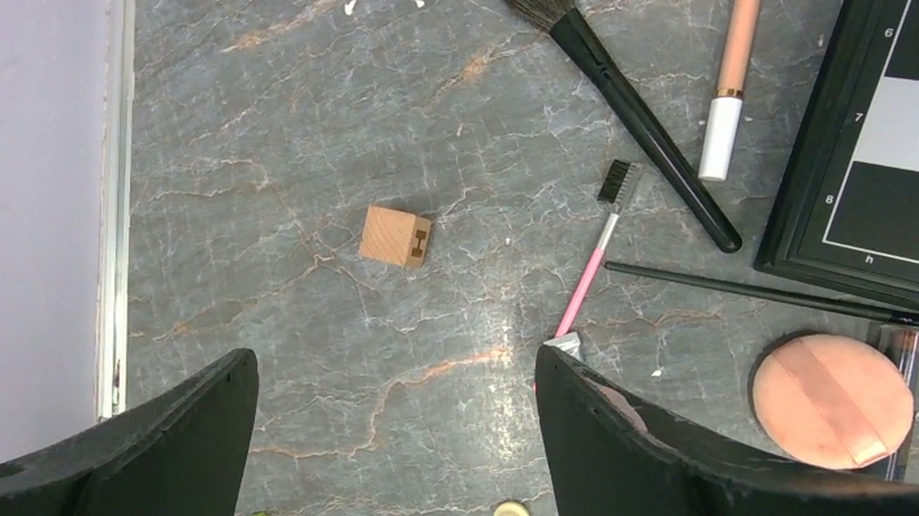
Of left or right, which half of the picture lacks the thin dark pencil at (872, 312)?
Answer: Left.
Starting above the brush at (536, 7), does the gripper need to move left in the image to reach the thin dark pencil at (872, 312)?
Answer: No.
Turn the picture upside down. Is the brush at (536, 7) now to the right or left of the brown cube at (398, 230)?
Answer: Left.
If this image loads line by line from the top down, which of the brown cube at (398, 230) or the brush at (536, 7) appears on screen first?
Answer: The brush.
